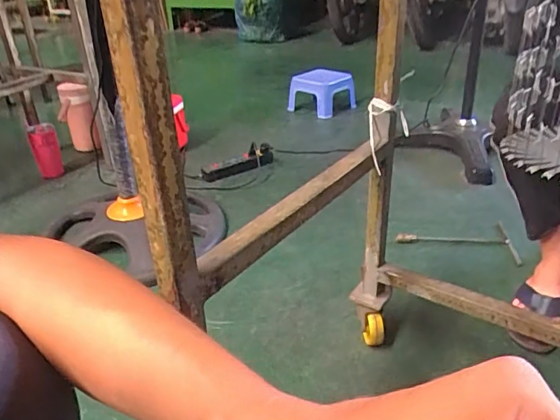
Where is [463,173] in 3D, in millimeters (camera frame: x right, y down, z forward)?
(594, -117, 1579)

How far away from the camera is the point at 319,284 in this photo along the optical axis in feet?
3.698

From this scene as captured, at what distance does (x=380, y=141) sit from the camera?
0.799m

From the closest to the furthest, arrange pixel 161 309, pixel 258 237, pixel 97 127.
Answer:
pixel 161 309 → pixel 258 237 → pixel 97 127

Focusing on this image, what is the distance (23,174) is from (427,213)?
136.7cm

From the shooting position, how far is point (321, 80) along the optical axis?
197.2 centimetres

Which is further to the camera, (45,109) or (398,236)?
(45,109)

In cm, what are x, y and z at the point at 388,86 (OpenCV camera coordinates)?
(17.2, -19.6, 77.6)

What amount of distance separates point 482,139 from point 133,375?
1.623 meters

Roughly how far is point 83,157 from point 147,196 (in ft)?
4.860

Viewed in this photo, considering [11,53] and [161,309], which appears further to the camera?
[11,53]

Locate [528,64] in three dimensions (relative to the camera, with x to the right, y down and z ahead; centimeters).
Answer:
(31.3, -18.3, 61.4)

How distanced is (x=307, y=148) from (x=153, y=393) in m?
1.538

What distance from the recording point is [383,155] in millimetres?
812

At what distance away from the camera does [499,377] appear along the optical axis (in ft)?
0.502

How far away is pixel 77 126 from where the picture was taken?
175.2cm

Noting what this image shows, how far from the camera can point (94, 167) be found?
1.645m

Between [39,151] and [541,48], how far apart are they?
5.089 ft

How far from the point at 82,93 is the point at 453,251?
121.9 cm

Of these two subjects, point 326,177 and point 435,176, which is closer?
point 326,177

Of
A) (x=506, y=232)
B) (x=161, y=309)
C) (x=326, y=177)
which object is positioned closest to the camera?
(x=161, y=309)

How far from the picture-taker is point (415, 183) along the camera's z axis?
5.015 feet

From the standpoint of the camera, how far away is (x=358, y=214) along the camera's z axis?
57.85 inches
